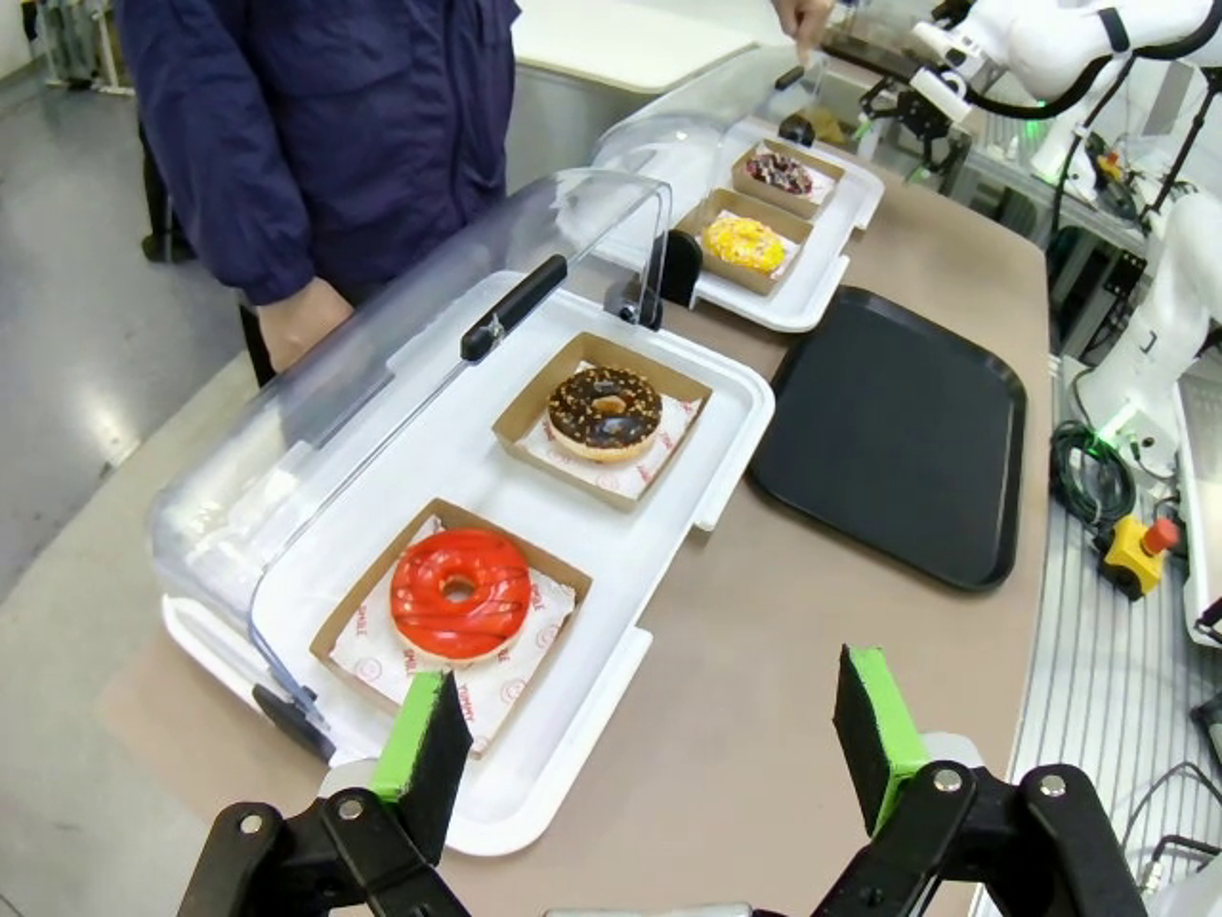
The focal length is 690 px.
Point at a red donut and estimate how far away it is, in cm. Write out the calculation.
Location: (461, 583)
Edge pixels: (390, 596), (529, 596)
Apparent size = 529 - 390 = 139 px
True size: about 9.2 cm
Depth = focal length * true size / apparent size = 690 * 9.2 / 139 = 45.7 cm
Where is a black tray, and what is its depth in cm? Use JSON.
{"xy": [892, 440], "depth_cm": 62.7}
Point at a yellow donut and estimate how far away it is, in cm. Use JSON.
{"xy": [739, 239], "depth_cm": 73.4}
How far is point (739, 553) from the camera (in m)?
0.529
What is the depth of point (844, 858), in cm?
39.3
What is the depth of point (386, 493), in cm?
51.4
